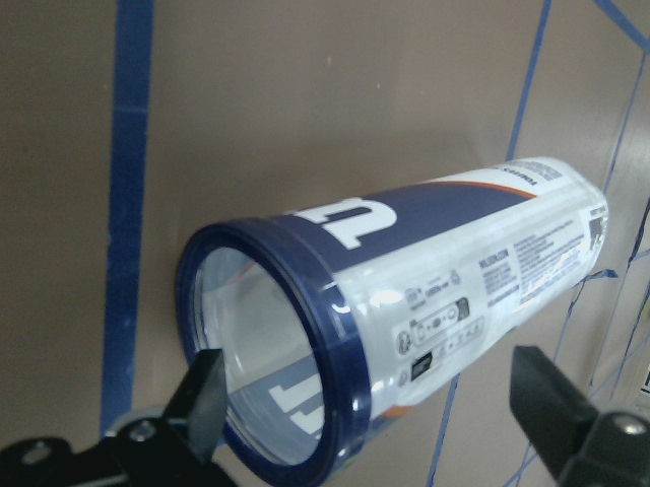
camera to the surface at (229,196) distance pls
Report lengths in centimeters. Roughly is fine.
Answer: 16 cm
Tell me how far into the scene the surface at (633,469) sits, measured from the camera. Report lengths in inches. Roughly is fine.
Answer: 3 in
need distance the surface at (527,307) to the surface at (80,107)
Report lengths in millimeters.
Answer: 162 mm
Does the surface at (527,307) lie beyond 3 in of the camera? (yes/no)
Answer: Yes
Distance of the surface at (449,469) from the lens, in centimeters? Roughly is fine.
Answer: 39 cm
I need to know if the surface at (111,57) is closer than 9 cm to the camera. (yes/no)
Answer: No
